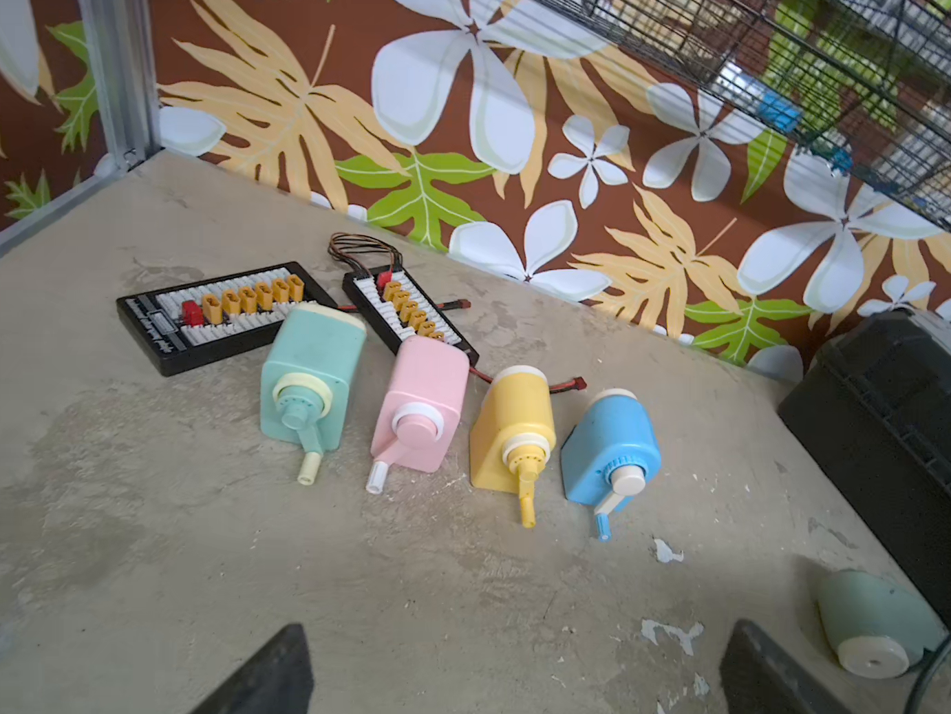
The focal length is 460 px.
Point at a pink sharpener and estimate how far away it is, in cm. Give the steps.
Pixel: (430, 372)
Edges: (380, 409), (454, 431)
Size in the image = sqrt((454 - 380)^2 + (431 - 409)^2) = 77 px
True size: about 5.2 cm
Distance = focal length * true size / size in the image = 460 * 5.2 / 77 = 31.1 cm
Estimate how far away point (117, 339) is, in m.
0.34
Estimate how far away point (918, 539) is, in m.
0.51
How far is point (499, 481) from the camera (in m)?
0.37
